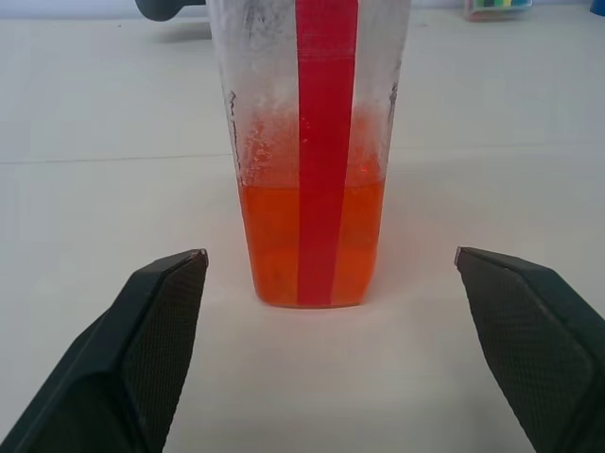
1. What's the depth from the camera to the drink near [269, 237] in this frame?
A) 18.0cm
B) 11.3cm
B
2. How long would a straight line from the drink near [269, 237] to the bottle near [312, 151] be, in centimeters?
3.0cm
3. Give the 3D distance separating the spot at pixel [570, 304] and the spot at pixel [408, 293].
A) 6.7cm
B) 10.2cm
A
